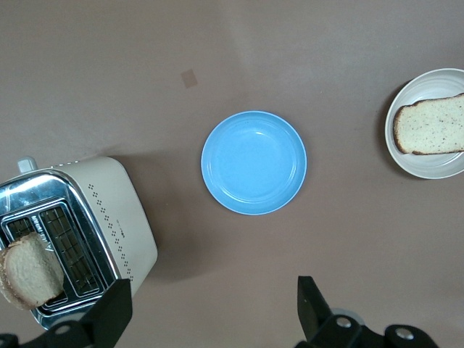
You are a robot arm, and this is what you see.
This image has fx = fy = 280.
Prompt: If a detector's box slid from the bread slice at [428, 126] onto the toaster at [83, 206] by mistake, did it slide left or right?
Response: Left

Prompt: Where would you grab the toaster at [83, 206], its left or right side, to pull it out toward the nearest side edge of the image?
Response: Left

